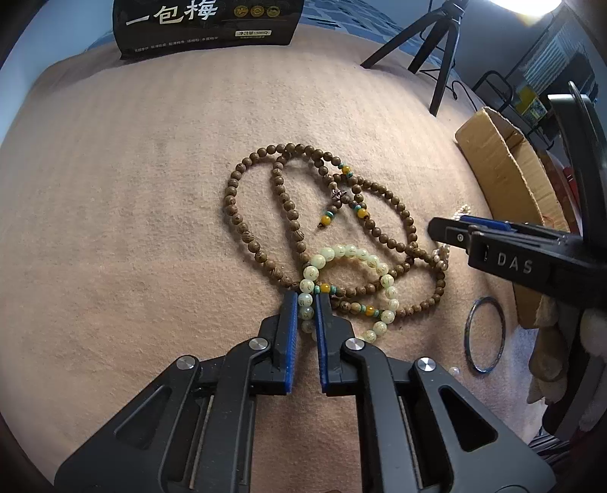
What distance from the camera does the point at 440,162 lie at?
0.668 feet

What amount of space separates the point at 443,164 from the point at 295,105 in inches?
6.28

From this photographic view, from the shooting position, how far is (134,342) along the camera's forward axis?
90mm

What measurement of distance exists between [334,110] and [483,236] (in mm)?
164

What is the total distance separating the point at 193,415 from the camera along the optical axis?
4.8 cm

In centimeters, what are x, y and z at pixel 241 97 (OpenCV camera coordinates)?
(-5.5, -12.2, 17.0)

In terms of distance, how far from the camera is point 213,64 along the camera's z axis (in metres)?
0.184

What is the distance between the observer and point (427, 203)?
0.174 metres

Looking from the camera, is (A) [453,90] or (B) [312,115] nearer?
(B) [312,115]

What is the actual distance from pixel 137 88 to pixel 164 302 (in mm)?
211

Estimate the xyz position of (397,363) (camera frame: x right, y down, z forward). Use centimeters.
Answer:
(3.3, 4.4, 7.0)

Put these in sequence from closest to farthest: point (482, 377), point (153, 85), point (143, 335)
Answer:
point (143, 335) < point (482, 377) < point (153, 85)

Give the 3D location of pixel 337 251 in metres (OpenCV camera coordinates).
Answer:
(0.018, 0.007, 0.132)

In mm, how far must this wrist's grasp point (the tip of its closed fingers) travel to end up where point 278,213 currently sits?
53

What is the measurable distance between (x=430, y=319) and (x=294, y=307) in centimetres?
9.9

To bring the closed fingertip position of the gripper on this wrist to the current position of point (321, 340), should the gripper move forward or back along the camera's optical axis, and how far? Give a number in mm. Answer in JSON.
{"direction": "back", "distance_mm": 48}

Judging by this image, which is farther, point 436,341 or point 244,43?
point 244,43

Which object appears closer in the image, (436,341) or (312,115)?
(436,341)

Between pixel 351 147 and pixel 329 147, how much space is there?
0.020 m

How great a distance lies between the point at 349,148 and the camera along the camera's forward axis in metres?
0.173

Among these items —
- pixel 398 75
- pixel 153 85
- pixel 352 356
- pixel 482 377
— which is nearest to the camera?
pixel 352 356

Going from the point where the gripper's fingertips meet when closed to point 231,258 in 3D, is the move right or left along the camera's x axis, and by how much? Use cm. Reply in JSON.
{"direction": "left", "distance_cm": 3.9}

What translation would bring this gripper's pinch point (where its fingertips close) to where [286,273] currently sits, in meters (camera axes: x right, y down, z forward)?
(-0.010, -0.016, -0.005)

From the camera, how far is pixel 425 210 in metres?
0.170

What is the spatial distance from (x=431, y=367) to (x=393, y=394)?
20 millimetres

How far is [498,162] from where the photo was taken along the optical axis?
6.77 inches

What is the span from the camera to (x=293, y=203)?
0.138m
